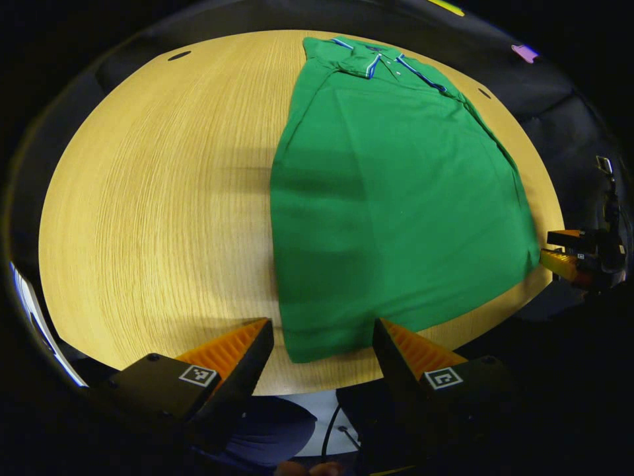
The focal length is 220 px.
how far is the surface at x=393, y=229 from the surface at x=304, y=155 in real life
About 9.6 cm

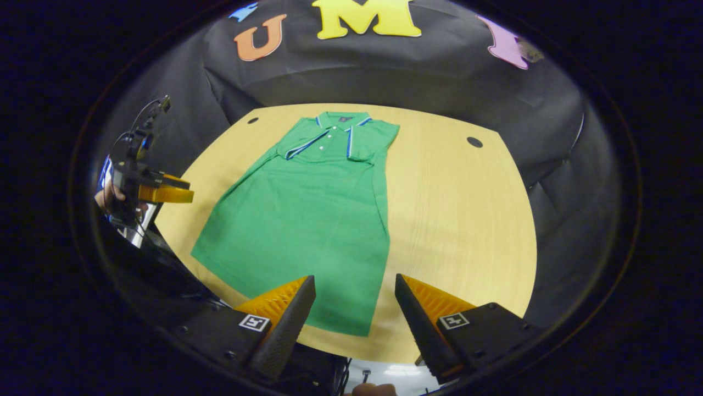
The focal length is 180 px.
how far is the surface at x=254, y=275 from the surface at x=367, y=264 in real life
About 18.6 cm

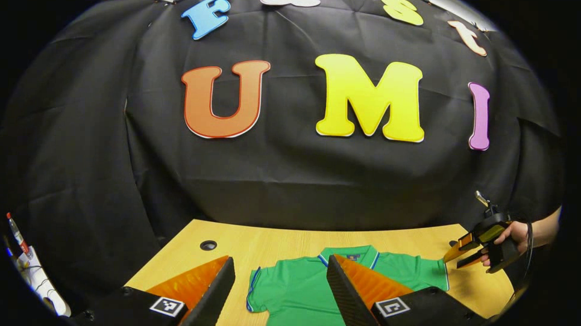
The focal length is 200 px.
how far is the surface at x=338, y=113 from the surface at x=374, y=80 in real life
About 16.8 cm

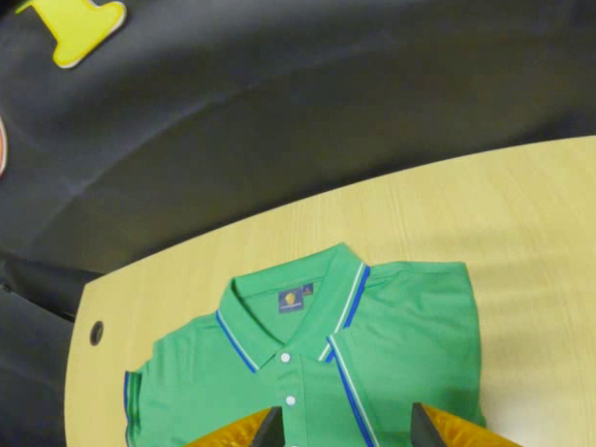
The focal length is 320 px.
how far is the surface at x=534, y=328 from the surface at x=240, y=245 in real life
About 35.8 cm

